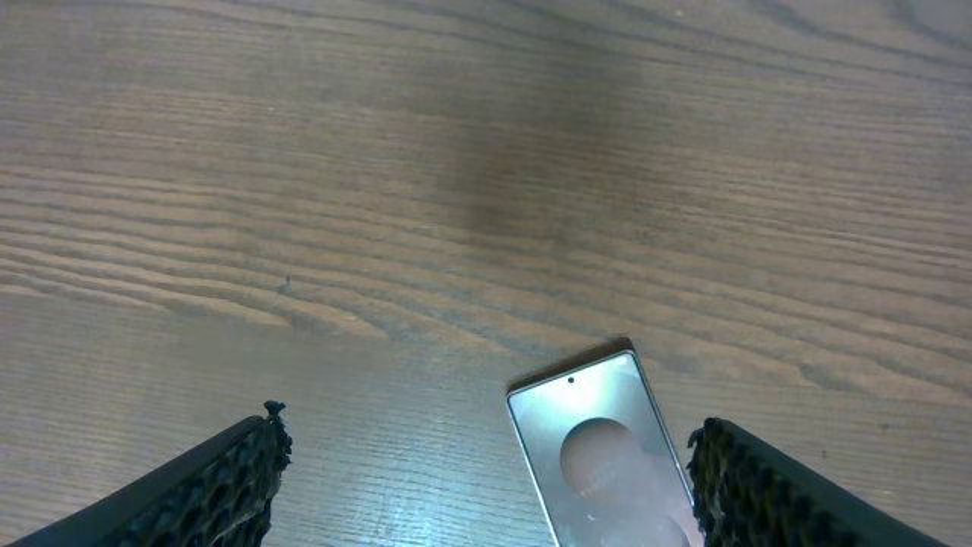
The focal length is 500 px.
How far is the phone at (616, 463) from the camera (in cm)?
27.3
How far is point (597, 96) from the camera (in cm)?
31.1
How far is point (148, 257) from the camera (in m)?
0.304
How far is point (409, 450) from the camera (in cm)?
28.3
